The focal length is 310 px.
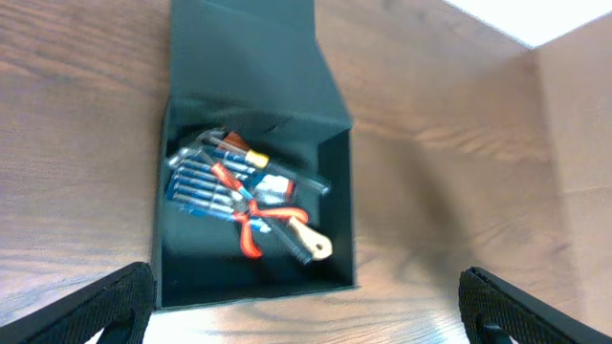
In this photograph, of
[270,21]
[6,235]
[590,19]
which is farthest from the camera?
[590,19]

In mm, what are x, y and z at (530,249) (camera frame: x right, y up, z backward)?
(465, -162, -646)

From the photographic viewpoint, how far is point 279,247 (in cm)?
37.2

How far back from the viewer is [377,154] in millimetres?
481

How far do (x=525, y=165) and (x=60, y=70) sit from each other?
0.84 metres

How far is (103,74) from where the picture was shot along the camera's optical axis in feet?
1.03

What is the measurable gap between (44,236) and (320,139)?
0.975ft

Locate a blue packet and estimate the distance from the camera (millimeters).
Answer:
(195, 182), 313 millimeters

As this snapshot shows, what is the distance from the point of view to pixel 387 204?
474 mm

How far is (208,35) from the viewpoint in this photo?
1.117 feet

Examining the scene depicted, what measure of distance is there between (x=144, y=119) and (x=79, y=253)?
0.14m

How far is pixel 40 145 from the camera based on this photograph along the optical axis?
0.28m

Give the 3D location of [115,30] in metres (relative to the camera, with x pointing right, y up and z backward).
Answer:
(-0.206, 0.153, -0.328)

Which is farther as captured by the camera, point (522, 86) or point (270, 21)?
point (522, 86)

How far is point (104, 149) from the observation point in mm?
304

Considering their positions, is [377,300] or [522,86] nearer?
[377,300]

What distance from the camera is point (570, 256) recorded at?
0.73 metres

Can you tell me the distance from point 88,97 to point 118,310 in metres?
0.30
